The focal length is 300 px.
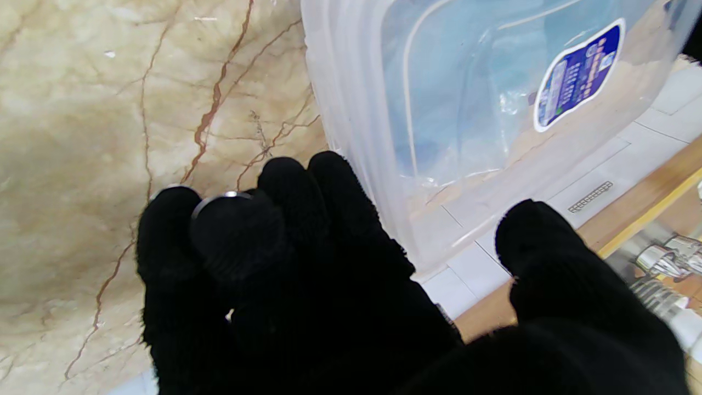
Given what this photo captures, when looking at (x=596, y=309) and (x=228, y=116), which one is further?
(x=228, y=116)

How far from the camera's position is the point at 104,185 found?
164 millimetres

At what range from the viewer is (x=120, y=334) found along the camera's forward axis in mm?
252

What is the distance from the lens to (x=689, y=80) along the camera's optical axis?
1.667 ft

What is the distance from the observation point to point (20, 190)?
5.69 inches

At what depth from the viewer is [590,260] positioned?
0.079m

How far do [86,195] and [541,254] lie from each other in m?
0.214

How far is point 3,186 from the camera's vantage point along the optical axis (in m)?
0.140

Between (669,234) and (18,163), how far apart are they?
559 mm

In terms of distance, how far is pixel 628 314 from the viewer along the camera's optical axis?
67 millimetres

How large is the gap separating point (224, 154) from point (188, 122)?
0.030 m

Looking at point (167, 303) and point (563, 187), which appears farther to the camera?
point (563, 187)

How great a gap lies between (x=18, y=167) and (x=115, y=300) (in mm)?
128

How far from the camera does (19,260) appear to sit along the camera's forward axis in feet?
0.548

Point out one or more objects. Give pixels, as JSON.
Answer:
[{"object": "clear wall", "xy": [456, 109]}]

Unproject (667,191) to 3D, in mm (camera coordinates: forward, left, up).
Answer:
(373, -402, 6)

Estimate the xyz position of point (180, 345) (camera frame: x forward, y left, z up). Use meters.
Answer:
(0.082, 0.047, -0.041)

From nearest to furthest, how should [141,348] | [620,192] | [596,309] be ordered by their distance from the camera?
[596,309], [141,348], [620,192]
